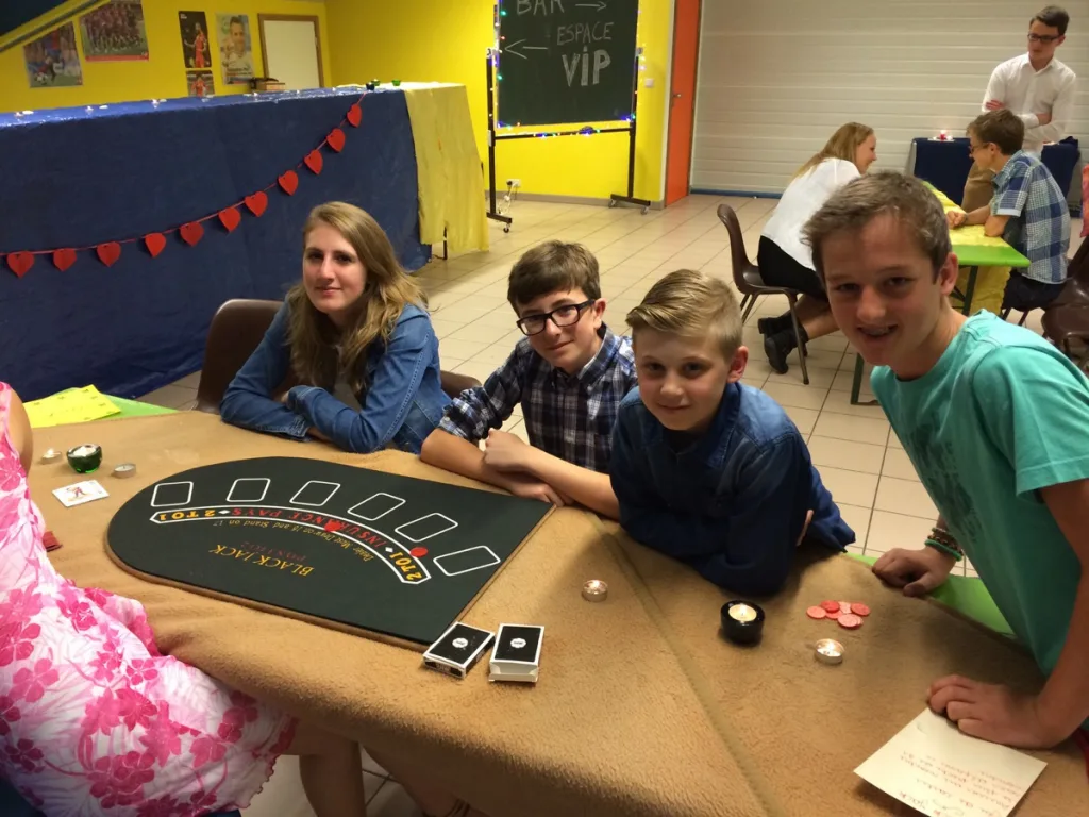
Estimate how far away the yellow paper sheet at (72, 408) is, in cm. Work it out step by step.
Endpoints: (27, 414), (111, 400)
Actual size ≈ 22.6 cm
Size in pixels = √((111 − 27)² + (414 − 400)²) = 85 px
Focal length ≈ 830 px
Depth = focal length × actual size ÷ size in pixels = 830 × 22.6 ÷ 85 = 220.7 cm
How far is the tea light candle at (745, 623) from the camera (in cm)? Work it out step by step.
Endpoints: (742, 600), (742, 646)
Actual size ≈ 6.6 cm
Size in pixels = 646 − 600 = 46 px
Depth = focal length × actual size ÷ size in pixels = 830 × 6.6 ÷ 46 = 119.1 cm
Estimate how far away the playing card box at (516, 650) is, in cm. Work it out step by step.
Endpoints: (516, 624), (517, 682)
Actual size ≈ 8.2 cm
Size in pixels = √((517 − 516)² + (682 − 624)²) = 58 px
Depth = focal length × actual size ÷ size in pixels = 830 × 8.2 ÷ 58 = 117.3 cm
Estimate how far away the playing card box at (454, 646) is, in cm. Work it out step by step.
Endpoints: (422, 662), (493, 633)
Actual size ≈ 10.8 cm
Size in pixels = √((493 − 422)² + (662 − 633)²) = 77 px
Depth = focal length × actual size ÷ size in pixels = 830 × 10.8 ÷ 77 = 116.4 cm
